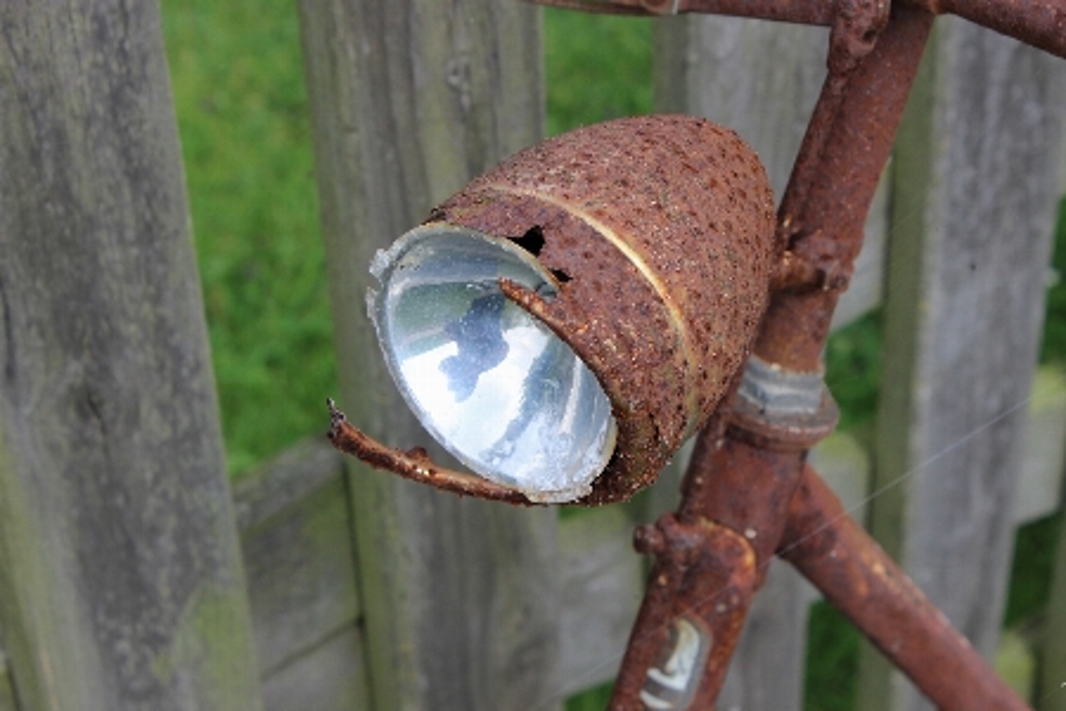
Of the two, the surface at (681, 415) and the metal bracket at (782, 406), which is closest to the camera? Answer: The surface at (681, 415) is closest.
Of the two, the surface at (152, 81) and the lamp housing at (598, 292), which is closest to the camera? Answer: The lamp housing at (598, 292) is closest.
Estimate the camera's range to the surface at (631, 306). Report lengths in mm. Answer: I'd say 483 mm.
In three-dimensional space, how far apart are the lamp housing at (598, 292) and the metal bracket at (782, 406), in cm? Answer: They're about 16.0 cm apart.
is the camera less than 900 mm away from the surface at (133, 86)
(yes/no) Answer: Yes.
